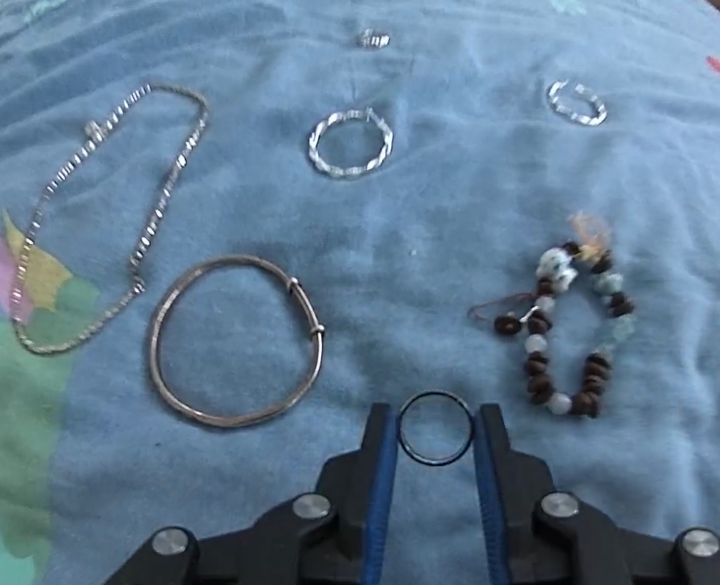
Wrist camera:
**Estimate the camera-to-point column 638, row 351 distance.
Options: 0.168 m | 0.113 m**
0.168 m

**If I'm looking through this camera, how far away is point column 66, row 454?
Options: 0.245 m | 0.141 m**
0.141 m

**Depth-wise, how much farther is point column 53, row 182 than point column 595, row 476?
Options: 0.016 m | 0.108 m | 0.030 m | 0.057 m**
0.057 m

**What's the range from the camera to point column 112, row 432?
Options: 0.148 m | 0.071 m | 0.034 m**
0.148 m

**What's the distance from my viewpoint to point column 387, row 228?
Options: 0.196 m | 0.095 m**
0.196 m

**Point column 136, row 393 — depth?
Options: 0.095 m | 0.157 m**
0.157 m

